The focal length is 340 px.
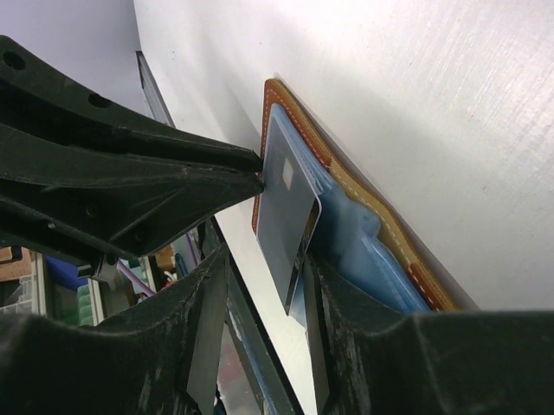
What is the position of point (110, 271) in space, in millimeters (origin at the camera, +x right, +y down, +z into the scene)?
(-91, 34, 182)

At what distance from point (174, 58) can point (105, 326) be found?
0.321 m

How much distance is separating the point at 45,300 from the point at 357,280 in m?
2.608

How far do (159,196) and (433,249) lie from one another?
0.377 feet

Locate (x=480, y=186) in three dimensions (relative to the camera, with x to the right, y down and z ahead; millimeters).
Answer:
(44, -5, 74)

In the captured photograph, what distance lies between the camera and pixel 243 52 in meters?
0.173

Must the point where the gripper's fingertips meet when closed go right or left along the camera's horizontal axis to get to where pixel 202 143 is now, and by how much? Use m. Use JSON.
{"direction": "left", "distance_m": 0.031}

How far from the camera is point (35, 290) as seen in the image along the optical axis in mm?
2154

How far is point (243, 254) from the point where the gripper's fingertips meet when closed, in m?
0.128

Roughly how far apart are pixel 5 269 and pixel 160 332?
292.3cm

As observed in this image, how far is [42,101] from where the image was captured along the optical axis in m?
0.140

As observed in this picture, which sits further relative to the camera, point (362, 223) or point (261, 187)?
point (261, 187)

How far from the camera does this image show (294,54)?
12.9 cm

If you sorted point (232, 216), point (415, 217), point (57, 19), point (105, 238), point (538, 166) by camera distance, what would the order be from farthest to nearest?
point (57, 19)
point (232, 216)
point (105, 238)
point (415, 217)
point (538, 166)

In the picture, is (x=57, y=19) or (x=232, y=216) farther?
(x=57, y=19)

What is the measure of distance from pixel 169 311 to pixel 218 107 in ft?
0.602

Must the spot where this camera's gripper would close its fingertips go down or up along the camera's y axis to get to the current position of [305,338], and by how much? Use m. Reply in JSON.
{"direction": "down", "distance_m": 0.054}

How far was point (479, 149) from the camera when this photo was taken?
7.2 cm

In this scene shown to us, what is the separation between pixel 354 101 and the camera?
10.5 centimetres

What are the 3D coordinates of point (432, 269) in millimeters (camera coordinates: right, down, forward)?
(42, 16, 92)

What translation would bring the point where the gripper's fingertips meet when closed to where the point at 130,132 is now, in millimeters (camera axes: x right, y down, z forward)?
(-62, -55, 5)

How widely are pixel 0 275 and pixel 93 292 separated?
699mm

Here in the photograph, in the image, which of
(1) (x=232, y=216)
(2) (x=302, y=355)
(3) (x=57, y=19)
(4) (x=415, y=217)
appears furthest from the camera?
(3) (x=57, y=19)

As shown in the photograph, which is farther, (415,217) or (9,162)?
(9,162)

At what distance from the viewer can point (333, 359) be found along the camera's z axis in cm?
6.8

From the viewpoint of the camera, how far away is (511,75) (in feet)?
0.206

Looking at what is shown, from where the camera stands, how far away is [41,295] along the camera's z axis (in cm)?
214.5
